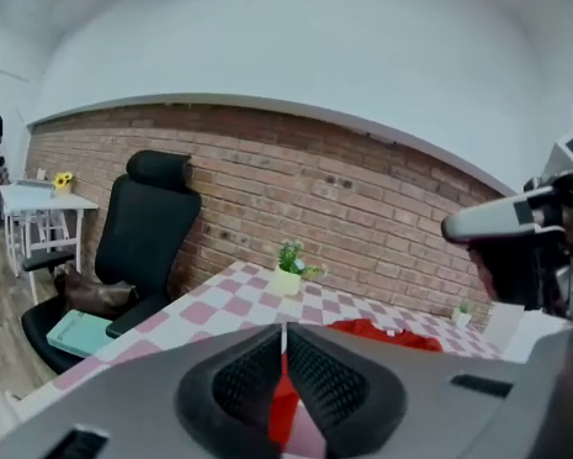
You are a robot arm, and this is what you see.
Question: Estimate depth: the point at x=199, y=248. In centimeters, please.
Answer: 84.2 cm

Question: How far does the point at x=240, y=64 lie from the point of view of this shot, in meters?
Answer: 0.620 m

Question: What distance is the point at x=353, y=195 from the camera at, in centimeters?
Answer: 74.0 cm

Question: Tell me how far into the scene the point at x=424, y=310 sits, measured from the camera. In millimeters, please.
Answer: 727 mm

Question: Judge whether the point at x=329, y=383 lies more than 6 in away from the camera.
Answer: no

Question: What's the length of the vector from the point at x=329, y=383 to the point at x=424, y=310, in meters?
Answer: 0.971 m

